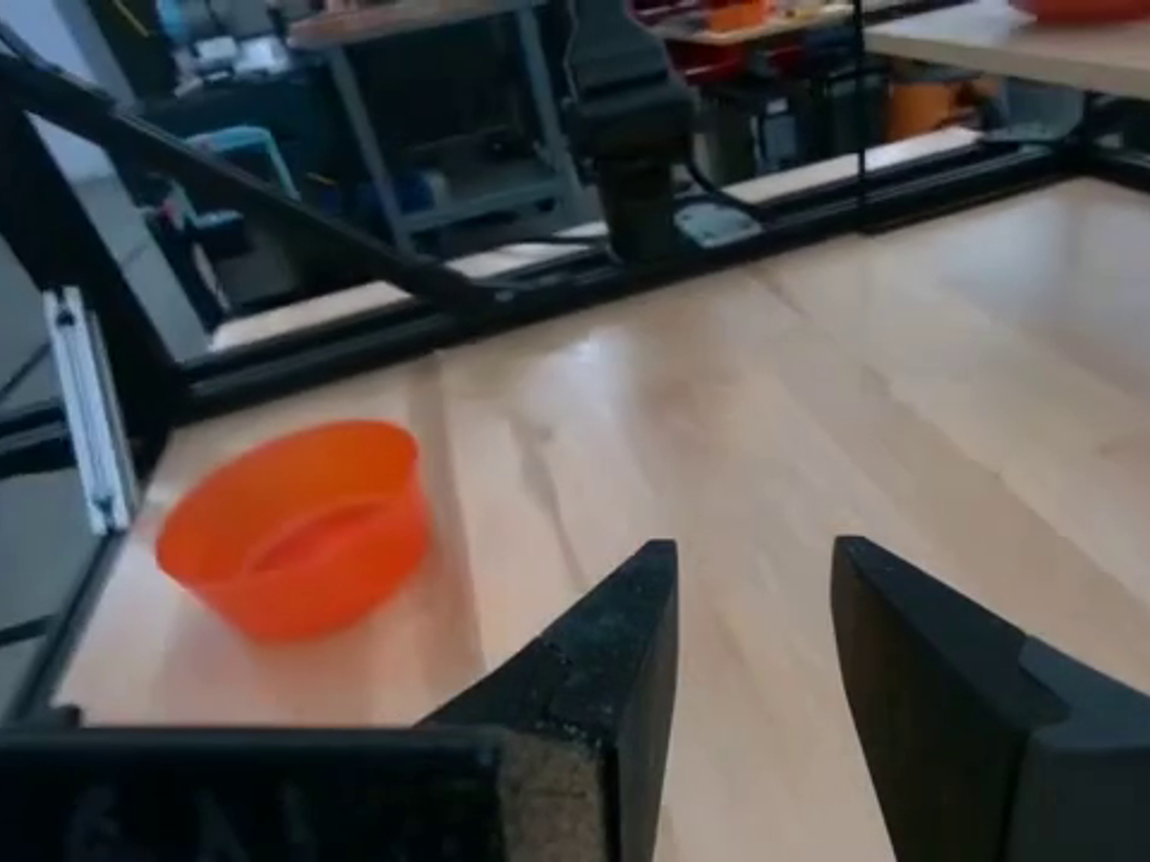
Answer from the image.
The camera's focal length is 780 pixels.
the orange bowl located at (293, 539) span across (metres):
0.104
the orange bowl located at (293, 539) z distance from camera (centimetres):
38.2
